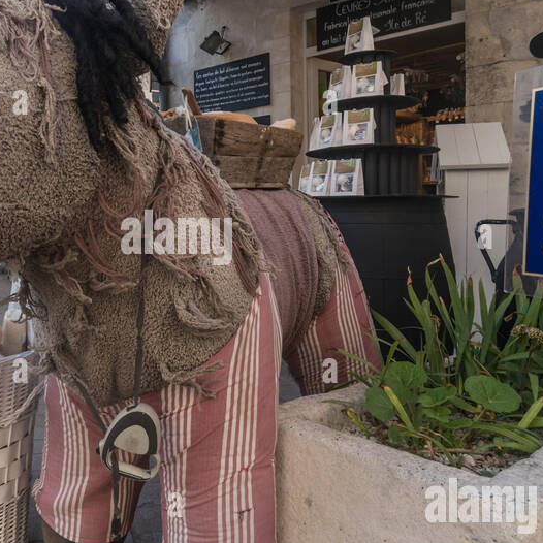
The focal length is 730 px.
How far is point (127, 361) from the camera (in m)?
1.35
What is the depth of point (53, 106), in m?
1.04
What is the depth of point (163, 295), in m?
1.31
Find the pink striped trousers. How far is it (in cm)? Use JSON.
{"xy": [204, 458], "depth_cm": 139.3}
